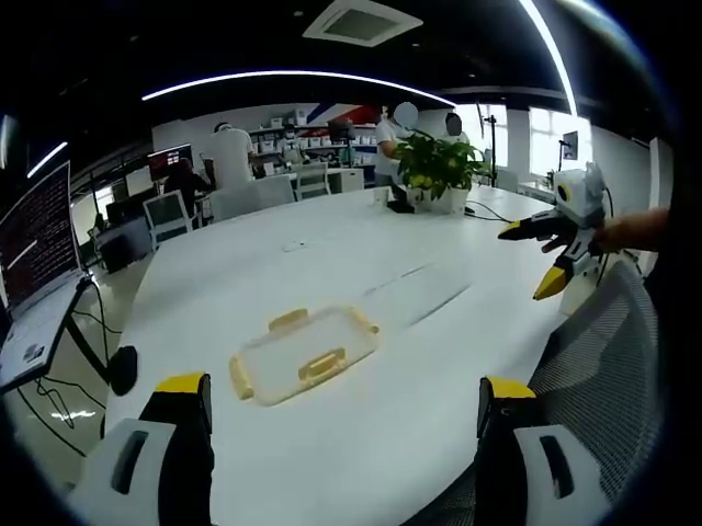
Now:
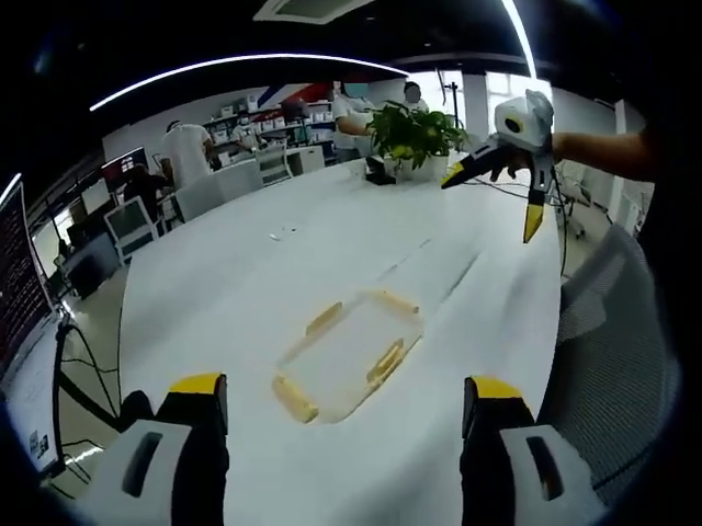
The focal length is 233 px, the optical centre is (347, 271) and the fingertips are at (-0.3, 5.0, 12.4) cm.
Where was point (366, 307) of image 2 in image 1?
[334, 318]
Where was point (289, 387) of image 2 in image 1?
[238, 367]
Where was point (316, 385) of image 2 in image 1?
[262, 372]
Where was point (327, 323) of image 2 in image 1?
[292, 324]
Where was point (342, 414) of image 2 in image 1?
[273, 401]
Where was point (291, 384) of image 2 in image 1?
[240, 365]
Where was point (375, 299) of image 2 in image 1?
[343, 313]
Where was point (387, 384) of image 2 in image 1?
[323, 386]
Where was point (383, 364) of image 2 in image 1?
[315, 366]
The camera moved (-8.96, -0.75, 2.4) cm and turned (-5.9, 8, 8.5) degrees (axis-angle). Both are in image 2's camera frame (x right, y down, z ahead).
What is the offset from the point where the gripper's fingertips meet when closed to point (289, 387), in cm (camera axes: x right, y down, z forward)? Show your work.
In image 1: (238, 367)
Lens distortion: too large to triangulate
Depth by eye ≈ 22.7 cm
Right of the camera ≈ -6.4 cm
Down from the camera ≈ 12.8 cm
Offset = (right, down, depth) − fingertips = (-6.4, 12.8, 22.7) − (-0.3, 5.0, 12.4) = (-6.1, 7.8, 10.3) cm
Would closing now pinch that exact spot? no
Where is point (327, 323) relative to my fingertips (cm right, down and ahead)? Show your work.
In image 1: (292, 324)
Lens distortion: small
Corrected for the turn = (292, 324) rotated by (5.9, -8, -8.5) degrees = (265, 311)
Parallax in x = 265 − 327 = -62 px
Pixels from centre = 265 − 347 = -82 px
Depth = (focal length × move right − pixels from centre × move ahead) / parallax = (233 × (-8.96) − (-82) × 2.4) / (-62) = (-2087.68 − (-196.8)) / (-62) = -1890.88 / (-62) = 30.5 cm
Right of the camera ≈ -2.7 cm
Down from the camera ≈ 7.1 cm
Offset = (right, down, depth) − fingertips = (-2.7, 7.1, 30.5) − (-0.3, 5.0, 12.4) = (-2.4, 2.1, 18.1) cm
Would closing now pinch that exact spot? no
